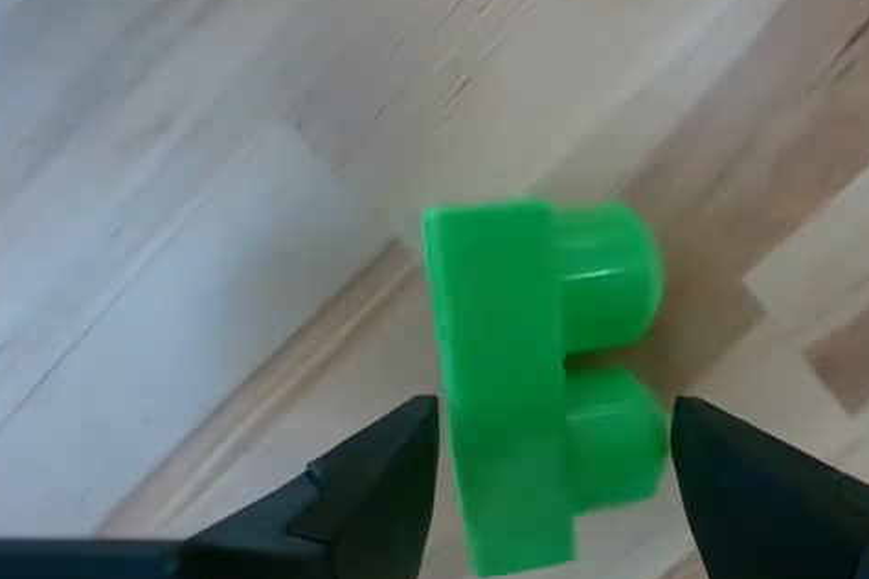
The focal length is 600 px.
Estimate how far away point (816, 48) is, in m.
0.117
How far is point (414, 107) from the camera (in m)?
0.115
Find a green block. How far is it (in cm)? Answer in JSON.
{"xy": [535, 385], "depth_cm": 10.0}
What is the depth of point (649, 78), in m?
0.116
